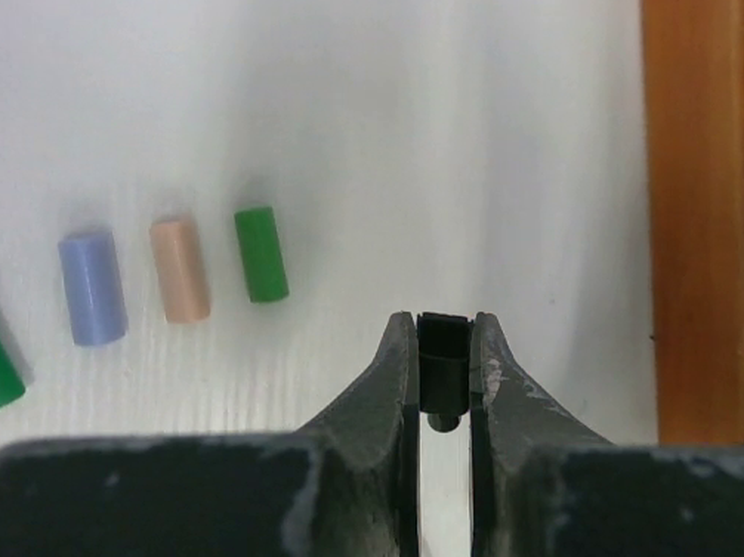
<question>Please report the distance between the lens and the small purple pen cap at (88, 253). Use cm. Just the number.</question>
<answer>15.8</answer>
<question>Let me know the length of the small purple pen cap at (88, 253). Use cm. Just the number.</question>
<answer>3.2</answer>
